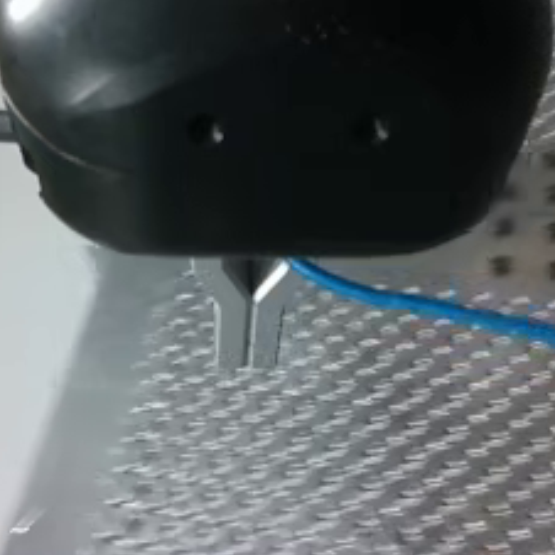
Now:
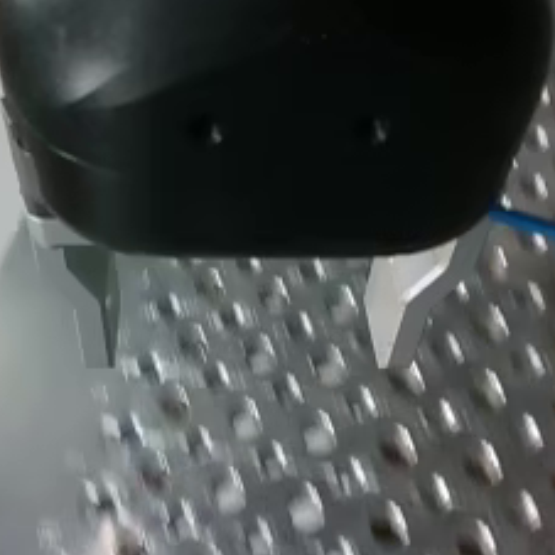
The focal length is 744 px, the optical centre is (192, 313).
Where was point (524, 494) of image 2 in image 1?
out of view
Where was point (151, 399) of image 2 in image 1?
out of view
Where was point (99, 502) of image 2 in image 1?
out of view
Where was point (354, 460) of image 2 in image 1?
out of view
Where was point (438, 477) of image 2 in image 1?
out of view
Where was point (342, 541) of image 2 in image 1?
out of view
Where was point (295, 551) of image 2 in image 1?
out of view
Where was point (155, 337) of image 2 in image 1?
out of view
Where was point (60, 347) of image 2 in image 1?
out of view
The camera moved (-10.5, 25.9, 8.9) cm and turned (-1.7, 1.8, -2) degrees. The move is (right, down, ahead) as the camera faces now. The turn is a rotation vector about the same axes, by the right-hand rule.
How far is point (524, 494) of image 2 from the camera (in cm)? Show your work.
Match in image 1: out of view, so can't triangulate
Estimated depth ≈ 18.3 cm
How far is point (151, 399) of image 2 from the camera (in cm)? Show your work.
Match in image 1: out of view, so can't triangulate
Estimated depth ≈ 21.3 cm
